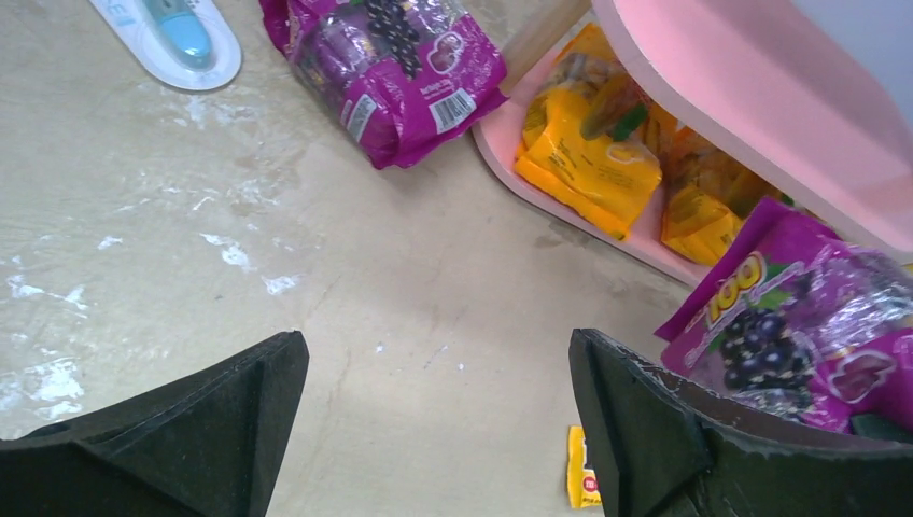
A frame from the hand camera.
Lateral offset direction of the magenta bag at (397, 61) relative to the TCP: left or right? Left
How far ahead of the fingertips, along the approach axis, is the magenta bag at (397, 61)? 10.1 inches
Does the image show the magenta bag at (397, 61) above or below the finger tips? Above
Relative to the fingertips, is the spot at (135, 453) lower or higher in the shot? Lower
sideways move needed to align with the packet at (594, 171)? 4.9 inches to the right
